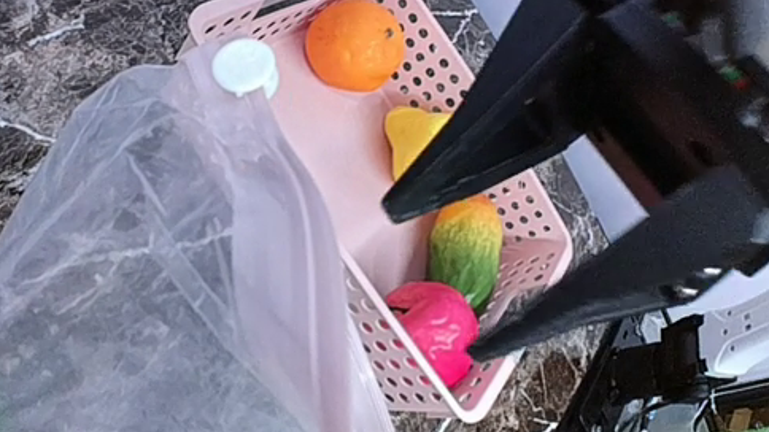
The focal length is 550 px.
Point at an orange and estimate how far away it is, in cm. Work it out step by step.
Pixel: (356, 50)
Edges: (321, 11), (389, 79)
Size in pixels = sqrt((389 - 321)**2 + (79 - 11)**2) = 96 px
Real size ~ 7.3 cm
Depth = focal length * real size / size in pixels = 550 * 7.3 / 96 = 41.8 cm
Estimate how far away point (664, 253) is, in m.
0.109
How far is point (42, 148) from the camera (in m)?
0.285
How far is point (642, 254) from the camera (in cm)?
11.2
